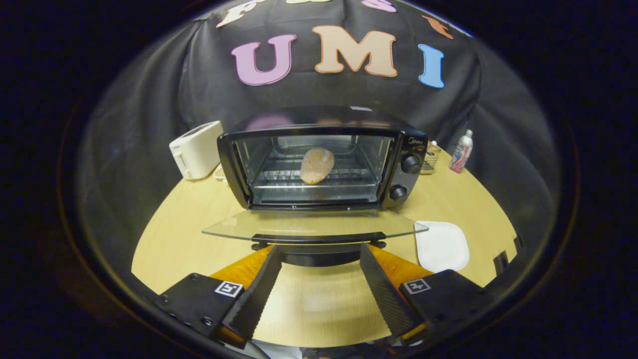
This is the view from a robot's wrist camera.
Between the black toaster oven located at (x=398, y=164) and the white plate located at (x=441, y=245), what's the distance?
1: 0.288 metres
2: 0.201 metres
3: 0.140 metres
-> 2
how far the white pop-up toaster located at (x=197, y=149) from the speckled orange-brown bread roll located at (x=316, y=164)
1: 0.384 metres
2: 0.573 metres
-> 1
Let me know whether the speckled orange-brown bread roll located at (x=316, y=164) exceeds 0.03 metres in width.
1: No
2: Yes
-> 2
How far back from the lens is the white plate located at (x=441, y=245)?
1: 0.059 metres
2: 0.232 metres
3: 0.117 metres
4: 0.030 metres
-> 2
